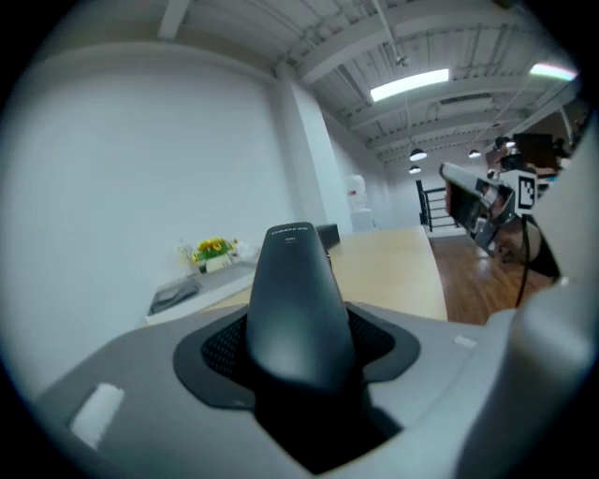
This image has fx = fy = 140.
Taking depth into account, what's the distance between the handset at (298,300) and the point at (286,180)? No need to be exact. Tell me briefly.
Looks like 1293 millimeters.

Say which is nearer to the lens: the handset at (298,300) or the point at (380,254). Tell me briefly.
Should be the handset at (298,300).

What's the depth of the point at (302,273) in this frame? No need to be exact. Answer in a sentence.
It's 102 millimeters away.

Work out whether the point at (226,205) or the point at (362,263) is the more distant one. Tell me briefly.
The point at (226,205).

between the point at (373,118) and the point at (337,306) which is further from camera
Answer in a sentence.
The more distant is the point at (373,118).

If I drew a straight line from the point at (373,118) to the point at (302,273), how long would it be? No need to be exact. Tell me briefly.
Approximately 3174 millimeters.

